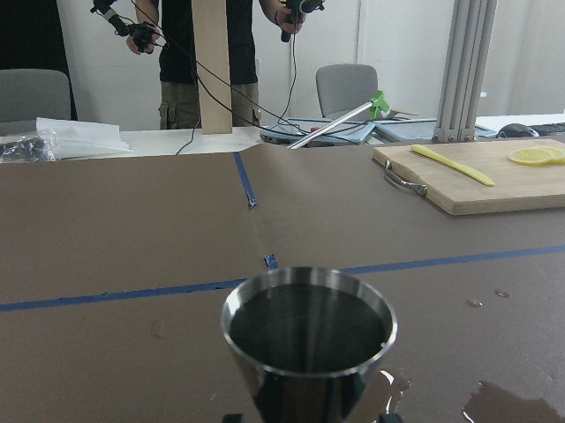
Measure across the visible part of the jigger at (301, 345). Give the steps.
Actual size ≈ 4.9 cm
Edge pixels: (229, 345), (391, 345)
Size in the image = 391 - 229 = 162 px
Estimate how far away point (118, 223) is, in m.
0.443
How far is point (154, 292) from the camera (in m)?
0.326
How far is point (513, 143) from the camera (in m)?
0.688
